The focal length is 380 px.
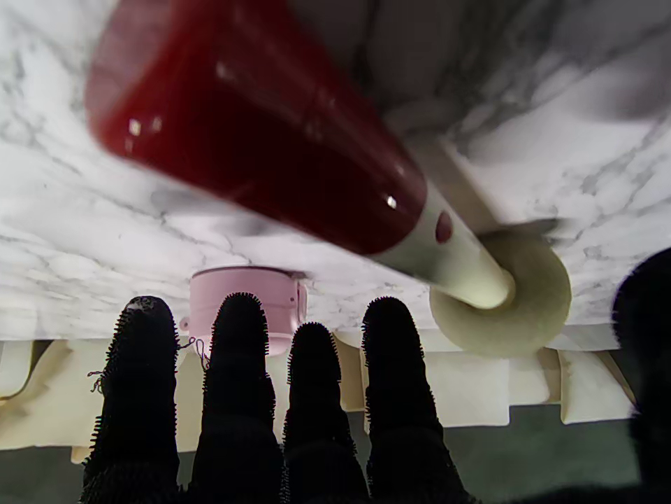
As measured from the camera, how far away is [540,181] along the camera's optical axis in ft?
0.46

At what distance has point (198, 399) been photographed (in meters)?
0.57

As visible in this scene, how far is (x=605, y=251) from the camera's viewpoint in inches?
9.29

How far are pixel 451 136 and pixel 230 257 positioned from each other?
130 mm

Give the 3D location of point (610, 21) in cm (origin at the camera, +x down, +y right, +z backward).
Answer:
(-4.4, 5.3, -7.6)

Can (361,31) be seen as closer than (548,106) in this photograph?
Yes

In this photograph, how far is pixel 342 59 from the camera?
78 millimetres

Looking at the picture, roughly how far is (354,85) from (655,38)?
0.06m

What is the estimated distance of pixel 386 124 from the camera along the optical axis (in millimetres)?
101

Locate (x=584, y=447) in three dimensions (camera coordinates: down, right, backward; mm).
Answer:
(401, 510, -799)

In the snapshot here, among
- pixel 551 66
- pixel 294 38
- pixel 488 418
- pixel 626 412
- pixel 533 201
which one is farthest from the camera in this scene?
pixel 626 412

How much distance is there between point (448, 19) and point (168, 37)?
0.164 ft

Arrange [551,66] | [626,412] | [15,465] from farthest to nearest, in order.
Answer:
[626,412]
[15,465]
[551,66]

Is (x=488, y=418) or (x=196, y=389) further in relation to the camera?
(x=488, y=418)

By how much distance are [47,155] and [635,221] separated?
24.0cm

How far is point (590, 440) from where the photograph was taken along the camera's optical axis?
0.81 m

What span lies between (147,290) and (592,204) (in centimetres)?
25.6

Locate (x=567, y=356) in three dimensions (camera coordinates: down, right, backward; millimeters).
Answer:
(221, 490, -827)

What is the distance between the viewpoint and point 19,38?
6.6 cm

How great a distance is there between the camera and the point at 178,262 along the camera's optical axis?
0.20 metres

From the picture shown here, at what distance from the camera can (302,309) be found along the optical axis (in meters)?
0.24

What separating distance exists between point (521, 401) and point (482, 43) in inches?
33.35

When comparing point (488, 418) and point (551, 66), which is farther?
point (488, 418)
